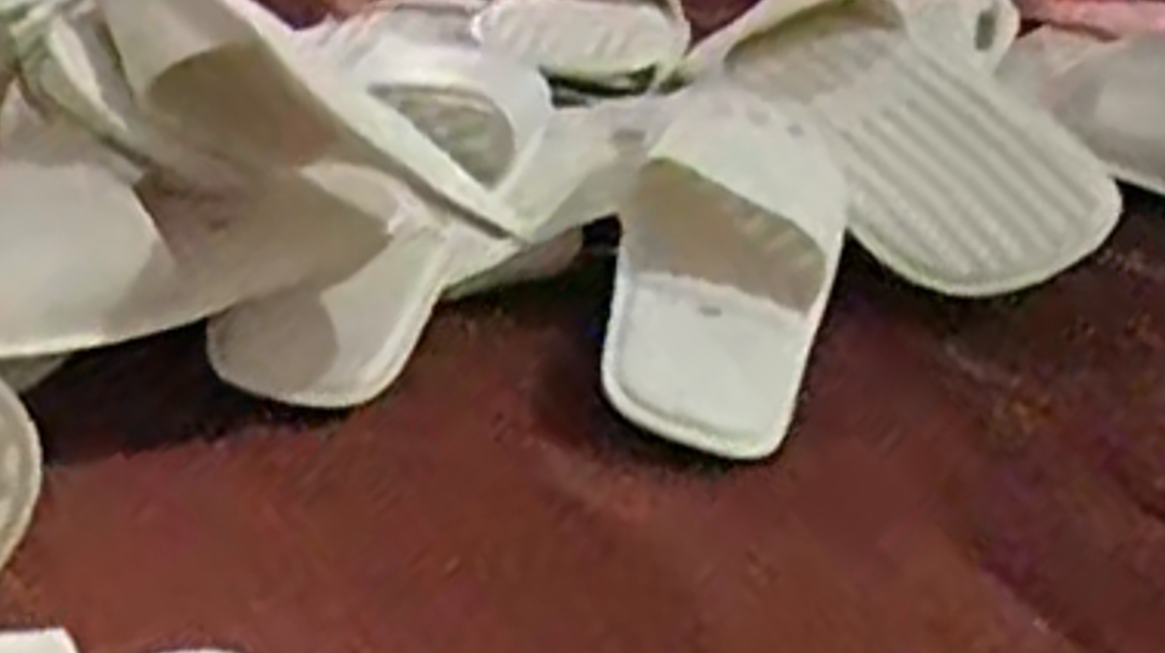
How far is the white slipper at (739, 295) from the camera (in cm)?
78.5
